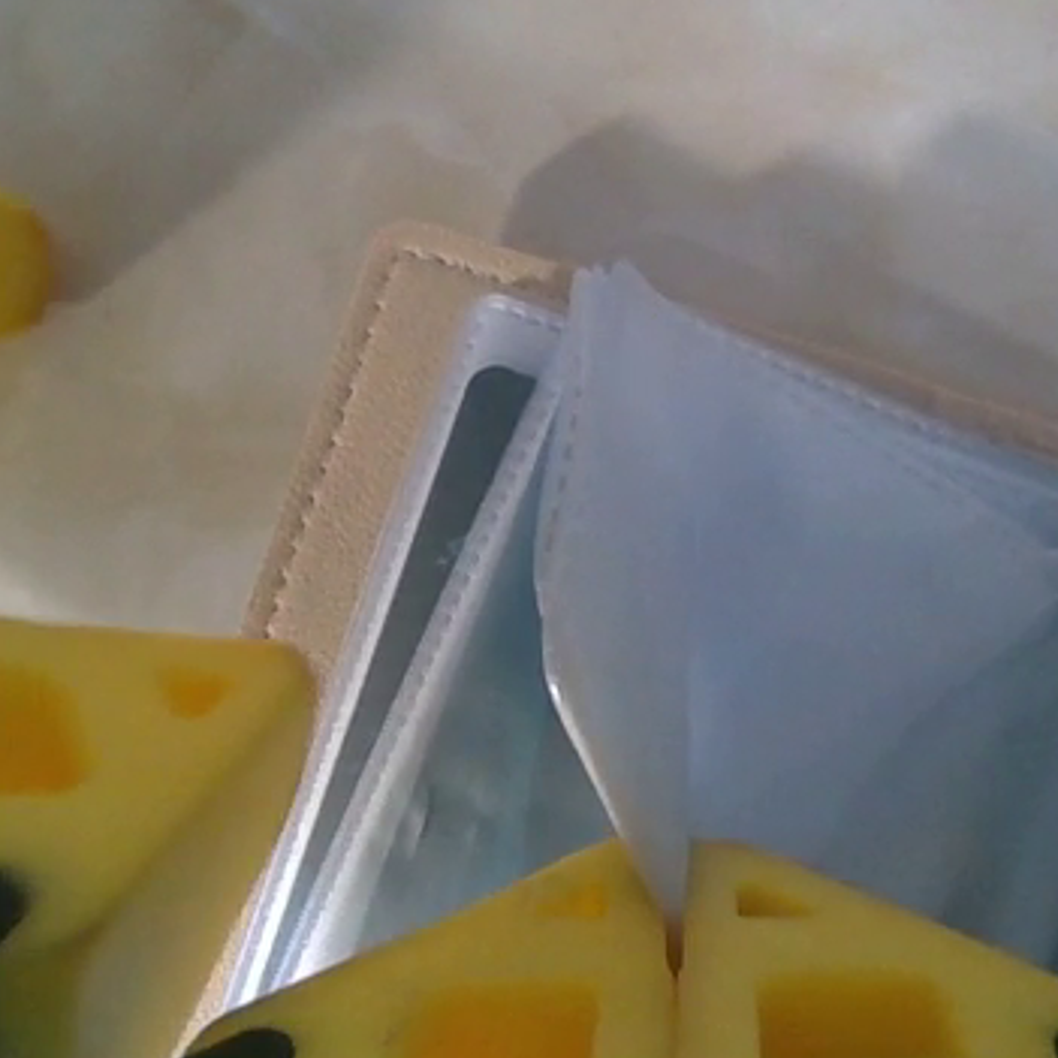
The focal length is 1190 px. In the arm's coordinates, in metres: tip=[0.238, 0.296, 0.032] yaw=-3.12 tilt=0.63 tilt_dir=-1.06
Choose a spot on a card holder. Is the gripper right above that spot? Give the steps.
Card holder: at (836, 598)
Going straight down, the gripper lands at: (720, 860)
Gap right in the image ≈ 0.011 m
Gap up in the image ≈ 0.025 m
Image right, in the arm's axes = (cos(yaw), sin(yaw)) = (cos(-3.12), sin(-3.12)) = (-1.000, -0.022)
Image up, in the arm's axes = (-sin(yaw), cos(yaw)) = (0.022, -1.000)
Move = gap right × image right + gap up × image up = 0.011 × (-1.000, -0.022) + 0.025 × (0.022, -1.000) = (-0.010, -0.025) m
Goal = tip + move = (0.238, 0.296) + (-0.010, -0.025) = (0.228, 0.271) m
Distance to move = √((-0.010)² + (-0.025)²) = 0.027 m
Lined up (within 0.02 m)? 0.027 ≥ 0.02, so no
